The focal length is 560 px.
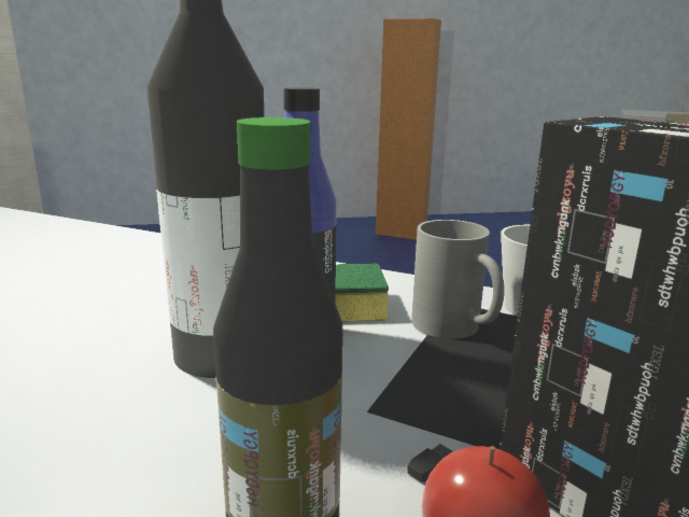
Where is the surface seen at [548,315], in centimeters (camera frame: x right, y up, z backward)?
(11.4, -3.2, -31.2)

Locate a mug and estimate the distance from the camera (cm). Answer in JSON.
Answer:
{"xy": [453, 279], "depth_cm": 51.9}

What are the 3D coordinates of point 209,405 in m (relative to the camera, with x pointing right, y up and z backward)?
(-0.105, -0.114, -0.433)

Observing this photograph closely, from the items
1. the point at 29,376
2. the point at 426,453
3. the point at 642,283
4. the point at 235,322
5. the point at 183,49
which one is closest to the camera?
the point at 235,322

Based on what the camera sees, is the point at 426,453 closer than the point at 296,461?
No

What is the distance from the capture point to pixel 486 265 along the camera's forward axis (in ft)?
1.643

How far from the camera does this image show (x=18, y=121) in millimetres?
1339

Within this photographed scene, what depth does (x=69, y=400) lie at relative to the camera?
43.6 centimetres

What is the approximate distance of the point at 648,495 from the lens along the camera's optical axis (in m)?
0.287

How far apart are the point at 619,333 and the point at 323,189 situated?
0.265m

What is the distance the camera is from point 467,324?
53.9 cm

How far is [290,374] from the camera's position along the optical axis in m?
0.236

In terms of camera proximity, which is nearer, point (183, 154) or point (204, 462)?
point (204, 462)

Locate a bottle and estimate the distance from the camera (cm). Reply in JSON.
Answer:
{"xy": [278, 339], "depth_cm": 23.2}

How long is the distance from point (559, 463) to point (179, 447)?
0.248 metres

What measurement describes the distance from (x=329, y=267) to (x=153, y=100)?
0.198 m

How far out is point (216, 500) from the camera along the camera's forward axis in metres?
0.341

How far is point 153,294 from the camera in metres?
0.630

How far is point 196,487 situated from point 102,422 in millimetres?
106

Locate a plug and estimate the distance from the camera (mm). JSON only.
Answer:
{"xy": [426, 462], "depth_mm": 364}
